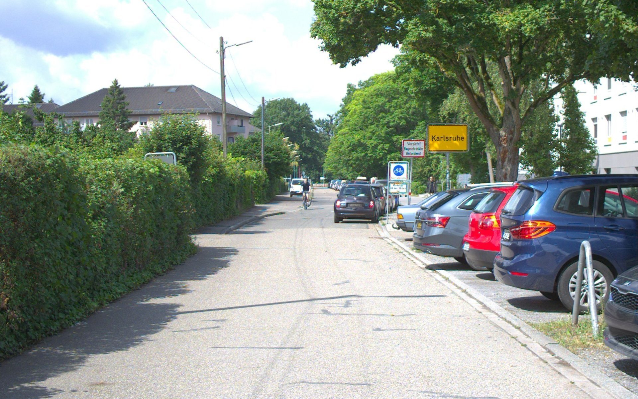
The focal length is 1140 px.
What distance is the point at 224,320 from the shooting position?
12.9 meters

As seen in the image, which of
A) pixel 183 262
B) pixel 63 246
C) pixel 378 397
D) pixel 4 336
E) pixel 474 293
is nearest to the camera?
pixel 378 397

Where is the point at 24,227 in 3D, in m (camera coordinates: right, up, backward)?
(-2.58, -0.28, -10.04)

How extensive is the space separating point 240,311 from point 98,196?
8.11ft

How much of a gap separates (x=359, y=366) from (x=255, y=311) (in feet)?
13.9

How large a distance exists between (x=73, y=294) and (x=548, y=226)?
5.39 meters

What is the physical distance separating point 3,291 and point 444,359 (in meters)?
3.80

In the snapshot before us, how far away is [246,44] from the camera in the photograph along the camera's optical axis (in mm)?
47322

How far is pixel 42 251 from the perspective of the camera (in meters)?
10.3

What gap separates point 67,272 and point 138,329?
3.37ft

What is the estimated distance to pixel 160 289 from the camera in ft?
53.9

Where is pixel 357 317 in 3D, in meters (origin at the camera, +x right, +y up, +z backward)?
(0.47, -1.40, -13.17)

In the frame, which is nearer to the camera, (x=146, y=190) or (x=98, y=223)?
(x=98, y=223)

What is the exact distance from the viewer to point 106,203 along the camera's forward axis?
47.5ft

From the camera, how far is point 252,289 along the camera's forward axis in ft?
54.2

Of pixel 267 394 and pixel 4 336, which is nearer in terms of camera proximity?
pixel 267 394

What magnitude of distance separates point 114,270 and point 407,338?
183 inches

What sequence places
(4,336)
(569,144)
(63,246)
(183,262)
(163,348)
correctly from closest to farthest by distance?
(4,336), (163,348), (63,246), (183,262), (569,144)

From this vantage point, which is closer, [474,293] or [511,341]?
[511,341]

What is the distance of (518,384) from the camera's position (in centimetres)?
880

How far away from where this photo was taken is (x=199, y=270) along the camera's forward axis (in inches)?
786

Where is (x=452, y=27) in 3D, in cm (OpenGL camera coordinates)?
(279, 342, -2342)

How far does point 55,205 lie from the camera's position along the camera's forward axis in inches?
434
